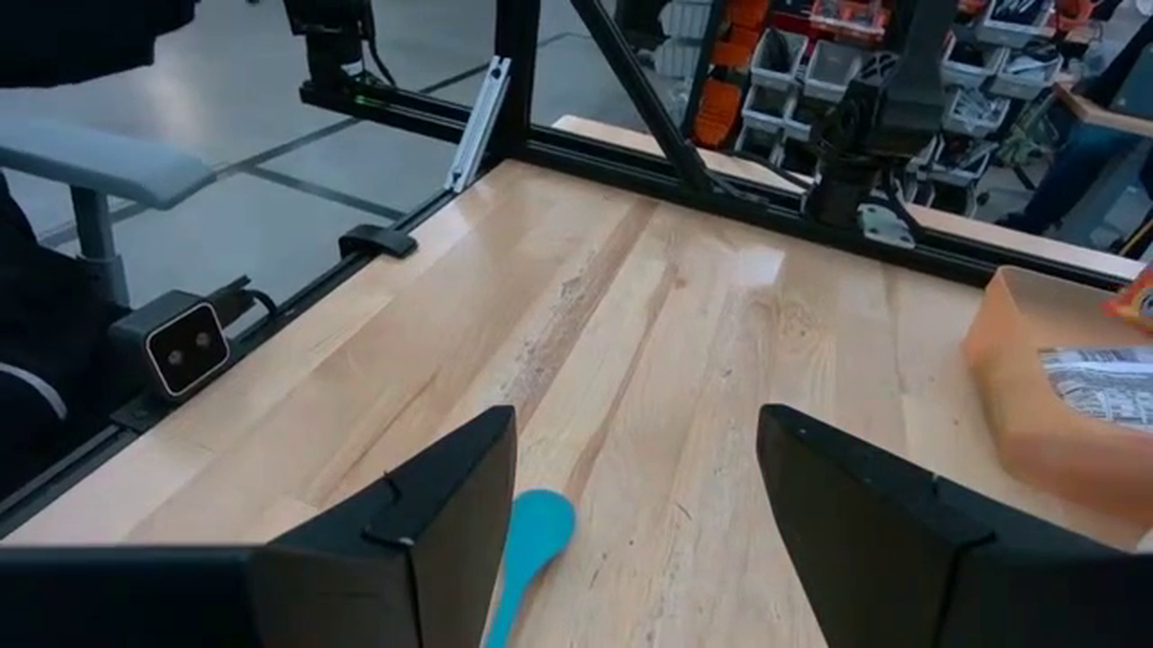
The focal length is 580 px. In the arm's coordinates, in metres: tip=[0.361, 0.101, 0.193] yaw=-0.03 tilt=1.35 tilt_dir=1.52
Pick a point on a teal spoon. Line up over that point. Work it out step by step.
Teal spoon: at (543, 524)
Spot straight below the gripper: below the image
Error right in the image ≈ -0.008 m
Error up in the image ≈ 0.112 m
Image right, in the arm's axes = (cos(yaw), sin(yaw)) = (cos(-0.03), sin(-0.03)) = (1.000, -0.030)
Image up, in the arm's axes = (-sin(yaw), cos(yaw)) = (0.030, 1.000)
Move = error right · image right + error up · image up = -0.008 · (1.000, -0.030) + 0.112 · (0.030, 1.000) = (-0.005, 0.112) m
Goal = tip + move = (0.361, 0.101) + (-0.005, 0.112) = (0.356, 0.213) m
Distance to move = √((-0.005)² + 0.112²) = 0.112 m
Lined up already (within 0.02 m)? 0.112 ≥ 0.02, so no
